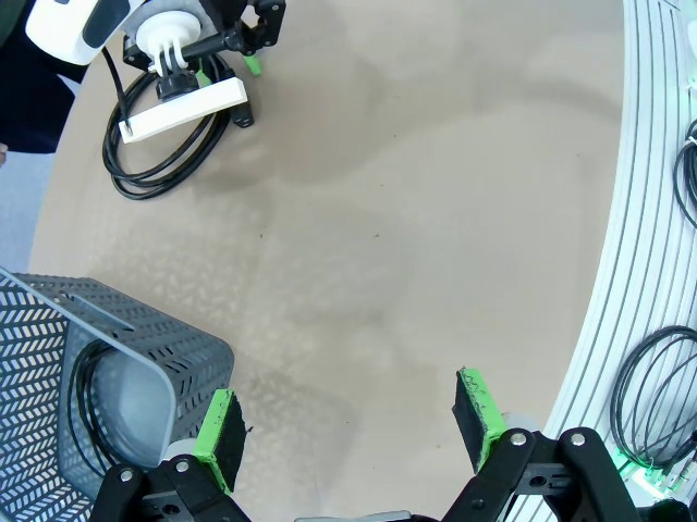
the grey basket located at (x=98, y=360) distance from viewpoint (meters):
0.348
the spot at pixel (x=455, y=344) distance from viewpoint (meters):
0.328
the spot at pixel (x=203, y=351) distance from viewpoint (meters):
0.297
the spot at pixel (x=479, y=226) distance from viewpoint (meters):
0.326
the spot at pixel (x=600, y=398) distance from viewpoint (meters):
0.457
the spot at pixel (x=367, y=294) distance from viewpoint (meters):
0.334
